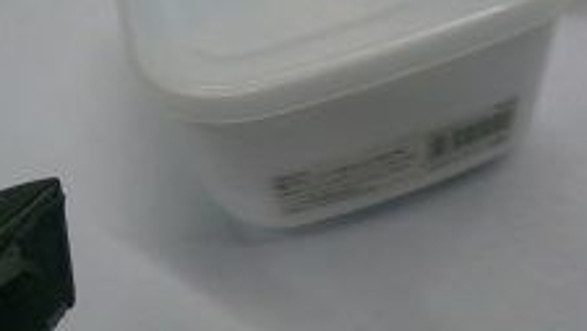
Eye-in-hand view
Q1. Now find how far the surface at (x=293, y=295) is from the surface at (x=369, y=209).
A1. Straight line: 3.5 cm.

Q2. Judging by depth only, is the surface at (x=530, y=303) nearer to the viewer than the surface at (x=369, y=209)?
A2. Yes.

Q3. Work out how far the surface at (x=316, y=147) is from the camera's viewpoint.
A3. The depth is 14.9 cm.

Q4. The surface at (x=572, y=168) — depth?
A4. Approximately 17.1 cm.

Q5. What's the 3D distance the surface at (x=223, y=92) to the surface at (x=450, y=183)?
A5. Straight line: 8.1 cm.

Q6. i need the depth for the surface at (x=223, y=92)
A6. Somewhere near 13.3 cm.

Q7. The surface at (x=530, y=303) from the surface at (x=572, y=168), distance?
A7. Estimated: 4.8 cm.

